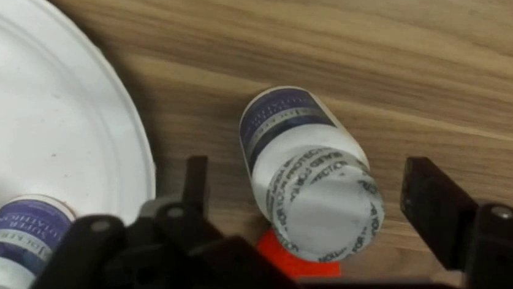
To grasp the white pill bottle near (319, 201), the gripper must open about 44 millimetres.
